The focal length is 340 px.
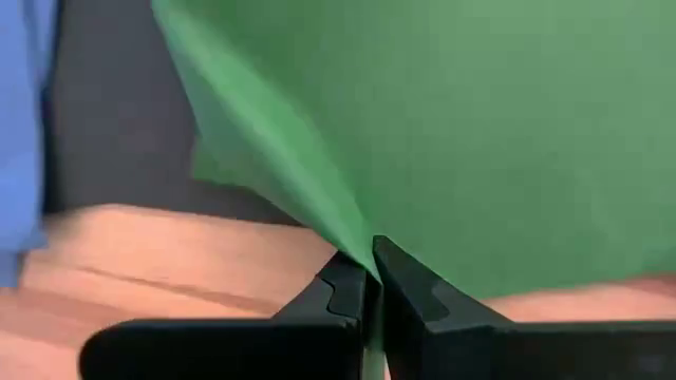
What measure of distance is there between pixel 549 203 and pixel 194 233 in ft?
0.433

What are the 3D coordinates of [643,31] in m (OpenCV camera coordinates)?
(0.091, -0.047, 0.101)

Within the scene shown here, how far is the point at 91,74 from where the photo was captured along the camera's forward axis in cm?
12.8

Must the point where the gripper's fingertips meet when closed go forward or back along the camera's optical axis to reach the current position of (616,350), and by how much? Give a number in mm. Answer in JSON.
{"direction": "back", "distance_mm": 75}

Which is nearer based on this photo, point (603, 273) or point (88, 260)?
point (603, 273)

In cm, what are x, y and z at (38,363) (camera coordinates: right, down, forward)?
(-14.7, 8.5, 16.7)

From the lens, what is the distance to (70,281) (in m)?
0.153

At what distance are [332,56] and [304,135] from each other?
2.8 cm

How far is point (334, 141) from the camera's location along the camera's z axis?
121 millimetres

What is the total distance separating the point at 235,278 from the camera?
13.9 centimetres

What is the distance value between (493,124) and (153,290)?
0.150m

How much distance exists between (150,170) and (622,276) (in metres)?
0.177

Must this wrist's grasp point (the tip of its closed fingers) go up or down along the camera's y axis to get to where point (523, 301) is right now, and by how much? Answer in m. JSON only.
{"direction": "down", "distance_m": 0.022}

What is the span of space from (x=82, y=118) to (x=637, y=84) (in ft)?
0.639

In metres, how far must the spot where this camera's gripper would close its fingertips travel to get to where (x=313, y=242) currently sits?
0.029

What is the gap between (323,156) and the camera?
0.399 ft

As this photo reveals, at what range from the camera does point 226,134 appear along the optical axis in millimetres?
121

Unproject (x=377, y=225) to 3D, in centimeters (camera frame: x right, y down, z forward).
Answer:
(1.4, 1.3, 12.4)

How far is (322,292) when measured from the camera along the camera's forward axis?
0.219 feet

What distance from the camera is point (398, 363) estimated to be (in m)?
0.075

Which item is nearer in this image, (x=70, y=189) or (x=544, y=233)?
(x=544, y=233)

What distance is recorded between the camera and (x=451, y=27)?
107 mm

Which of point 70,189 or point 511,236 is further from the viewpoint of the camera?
point 70,189

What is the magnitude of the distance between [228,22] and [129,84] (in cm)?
4.6

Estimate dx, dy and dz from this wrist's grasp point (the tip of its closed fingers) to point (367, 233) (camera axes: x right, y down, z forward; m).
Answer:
(0.000, -0.003, 0.012)
